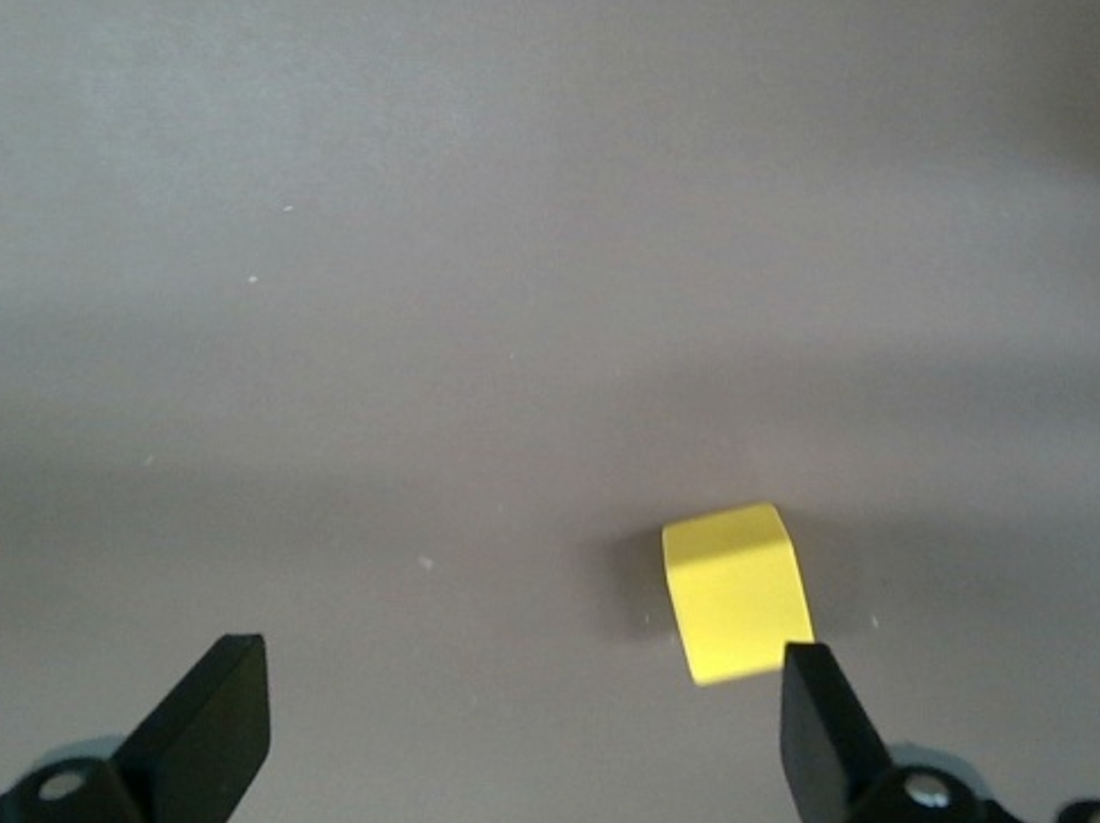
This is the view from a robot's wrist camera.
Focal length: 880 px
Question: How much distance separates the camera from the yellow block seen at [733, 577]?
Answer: Roughly 33.4cm.

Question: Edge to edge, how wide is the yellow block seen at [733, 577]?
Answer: Roughly 4.9cm.

